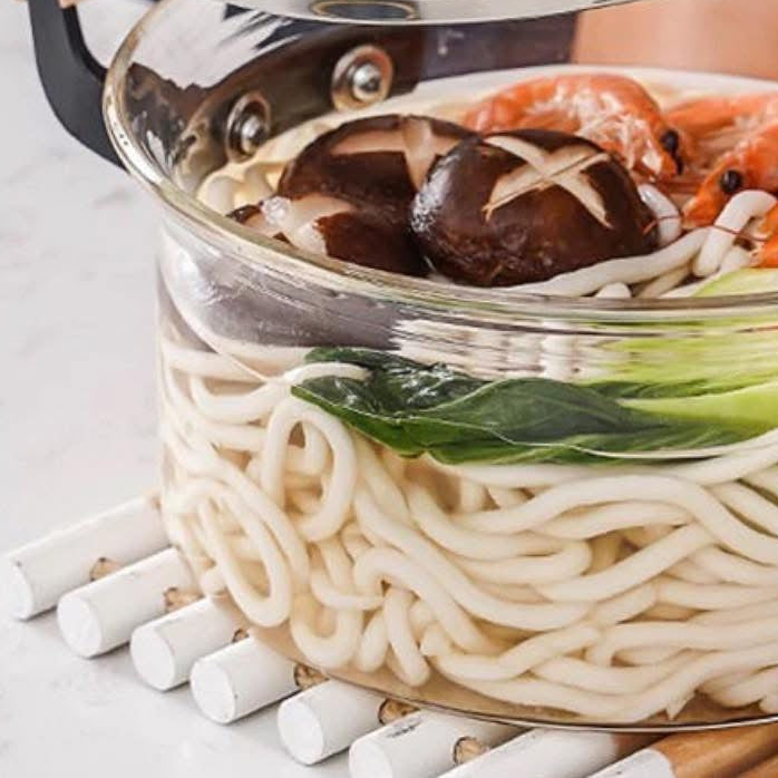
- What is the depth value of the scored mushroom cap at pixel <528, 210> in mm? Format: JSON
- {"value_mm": 783}
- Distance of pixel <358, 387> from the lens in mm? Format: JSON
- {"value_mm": 755}
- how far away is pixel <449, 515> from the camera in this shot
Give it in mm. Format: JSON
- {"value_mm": 756}
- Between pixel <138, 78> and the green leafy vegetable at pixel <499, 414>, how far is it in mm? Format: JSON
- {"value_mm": 142}
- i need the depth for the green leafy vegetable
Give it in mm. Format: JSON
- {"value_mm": 740}
